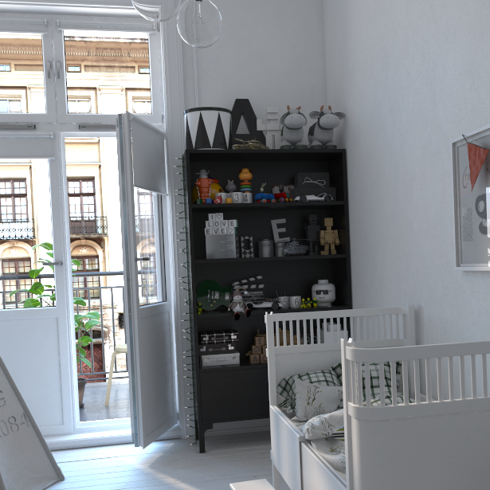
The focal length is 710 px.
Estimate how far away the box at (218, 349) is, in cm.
410.9
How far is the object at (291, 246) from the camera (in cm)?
416.5
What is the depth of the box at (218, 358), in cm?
411.6
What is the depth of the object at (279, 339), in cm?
423.5
